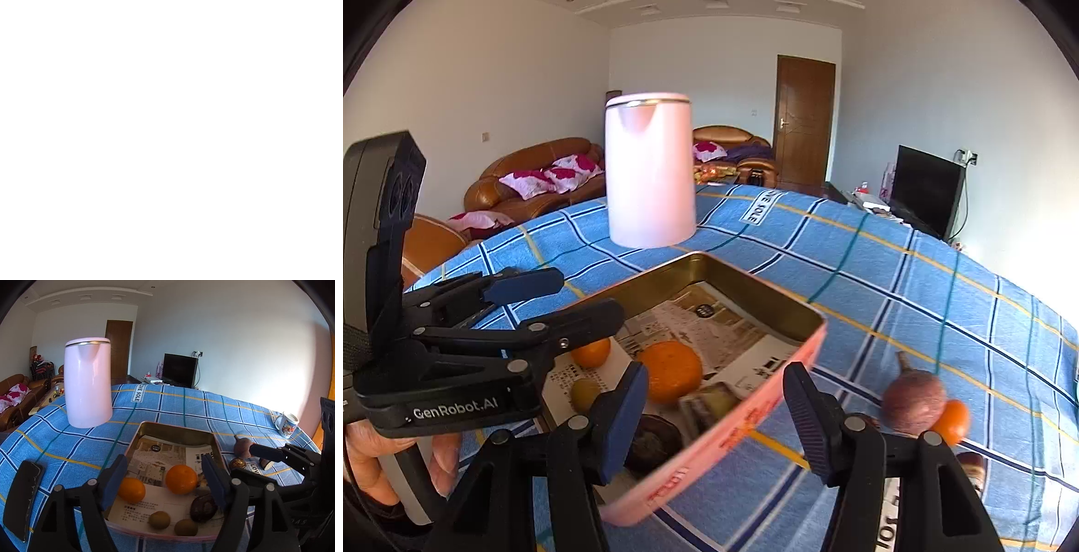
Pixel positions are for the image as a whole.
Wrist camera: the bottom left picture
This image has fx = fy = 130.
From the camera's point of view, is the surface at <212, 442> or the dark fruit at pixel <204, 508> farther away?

the surface at <212, 442>

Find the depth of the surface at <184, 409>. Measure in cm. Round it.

approximately 40 cm

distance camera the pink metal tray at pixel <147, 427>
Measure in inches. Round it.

approximately 10 in

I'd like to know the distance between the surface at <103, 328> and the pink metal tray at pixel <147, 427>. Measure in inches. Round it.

approximately 169 in

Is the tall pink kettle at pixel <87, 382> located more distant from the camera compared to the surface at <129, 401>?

nope

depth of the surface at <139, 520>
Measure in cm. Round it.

approximately 12 cm

